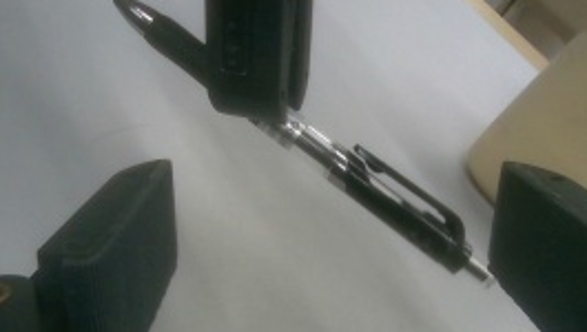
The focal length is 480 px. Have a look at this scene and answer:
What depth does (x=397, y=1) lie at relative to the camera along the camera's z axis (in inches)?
16.35

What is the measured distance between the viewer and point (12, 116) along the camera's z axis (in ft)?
0.643

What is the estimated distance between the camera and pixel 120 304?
0.072 metres

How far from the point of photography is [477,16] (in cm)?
46.5

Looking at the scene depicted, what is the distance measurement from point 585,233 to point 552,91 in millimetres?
190

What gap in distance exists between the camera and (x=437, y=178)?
283 millimetres

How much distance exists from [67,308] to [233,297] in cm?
12.5

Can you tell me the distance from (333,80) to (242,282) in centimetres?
15.6

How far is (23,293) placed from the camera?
0.063 m

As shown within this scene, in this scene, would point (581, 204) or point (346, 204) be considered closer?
point (581, 204)

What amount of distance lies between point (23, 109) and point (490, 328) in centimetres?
23.2

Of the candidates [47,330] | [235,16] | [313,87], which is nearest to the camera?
[47,330]

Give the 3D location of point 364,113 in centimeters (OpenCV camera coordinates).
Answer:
(4.3, -3.2, 29.4)

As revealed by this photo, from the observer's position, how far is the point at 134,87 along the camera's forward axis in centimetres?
23.3

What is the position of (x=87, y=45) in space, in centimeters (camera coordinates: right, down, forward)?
(-10.3, -6.0, 23.8)

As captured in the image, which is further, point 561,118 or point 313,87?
point 313,87

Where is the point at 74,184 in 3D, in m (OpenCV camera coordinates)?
(-0.087, 0.007, 0.189)

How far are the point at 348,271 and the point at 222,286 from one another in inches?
2.34

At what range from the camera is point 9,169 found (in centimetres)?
18.2

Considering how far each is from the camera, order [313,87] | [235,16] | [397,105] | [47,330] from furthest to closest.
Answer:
[397,105], [313,87], [235,16], [47,330]

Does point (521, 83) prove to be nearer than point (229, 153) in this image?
No

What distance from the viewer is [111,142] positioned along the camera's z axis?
0.208 meters

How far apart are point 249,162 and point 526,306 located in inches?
6.23
